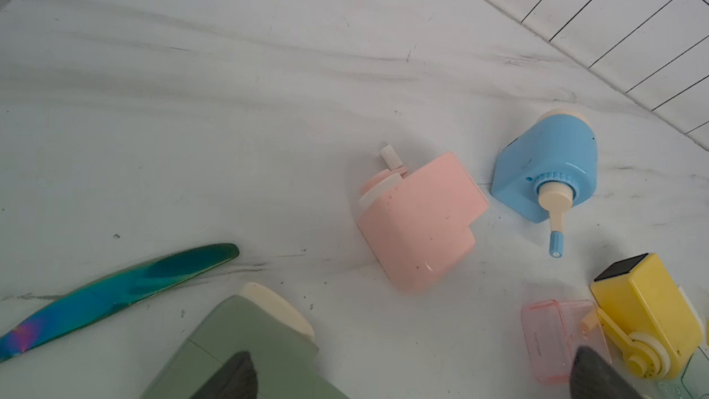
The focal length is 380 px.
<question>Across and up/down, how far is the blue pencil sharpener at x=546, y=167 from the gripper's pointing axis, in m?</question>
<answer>It's 0.116m to the right and 0.059m down in the gripper's frame.</answer>
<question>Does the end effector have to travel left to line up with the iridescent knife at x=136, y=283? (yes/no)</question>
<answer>yes</answer>
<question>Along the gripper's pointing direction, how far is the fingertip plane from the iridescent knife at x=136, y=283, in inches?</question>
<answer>The iridescent knife at x=136, y=283: 3.5in.</answer>
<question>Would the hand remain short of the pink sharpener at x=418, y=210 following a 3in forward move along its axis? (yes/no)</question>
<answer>yes</answer>
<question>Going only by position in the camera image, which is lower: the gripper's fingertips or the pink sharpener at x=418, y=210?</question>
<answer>The gripper's fingertips are lower in the camera image.</answer>
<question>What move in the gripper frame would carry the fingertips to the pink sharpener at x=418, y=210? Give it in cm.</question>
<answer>The fingertips will meet the pink sharpener at x=418, y=210 after a gripper-frame move of 1.4cm to the right, 5.7cm down and 14.3cm forward.</answer>
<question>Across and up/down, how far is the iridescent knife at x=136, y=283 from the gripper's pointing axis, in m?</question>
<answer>Aligning the claw with the iridescent knife at x=136, y=283 in the gripper's frame takes 0.141m to the left and 0.064m down.</answer>
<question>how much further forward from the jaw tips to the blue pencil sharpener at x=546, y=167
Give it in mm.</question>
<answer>199mm in the pointing direction.</answer>
